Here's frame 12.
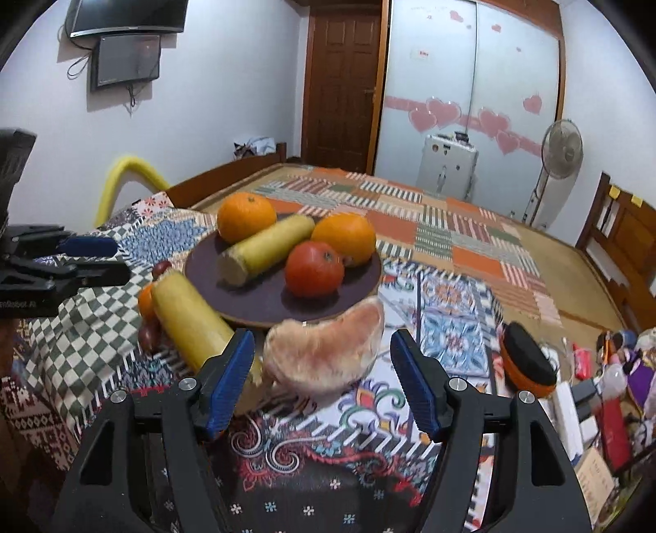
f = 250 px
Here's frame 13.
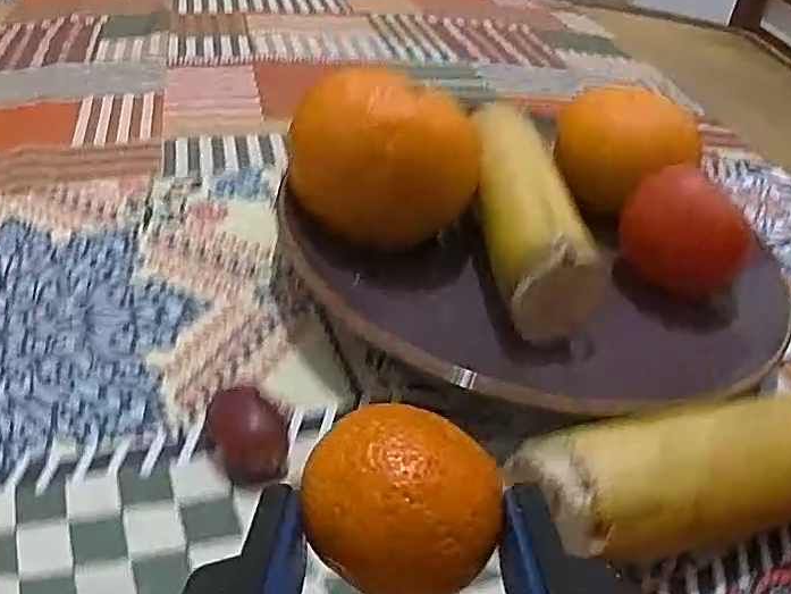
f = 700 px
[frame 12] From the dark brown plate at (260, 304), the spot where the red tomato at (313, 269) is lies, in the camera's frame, 1.7 inches right, 1.1 inches up and 0.6 inches back.
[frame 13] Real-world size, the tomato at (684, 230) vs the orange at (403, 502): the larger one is the tomato.
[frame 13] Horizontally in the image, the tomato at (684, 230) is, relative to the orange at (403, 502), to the right.
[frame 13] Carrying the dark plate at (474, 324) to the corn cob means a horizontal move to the right in the frame.
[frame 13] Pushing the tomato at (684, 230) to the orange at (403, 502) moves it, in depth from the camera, closer
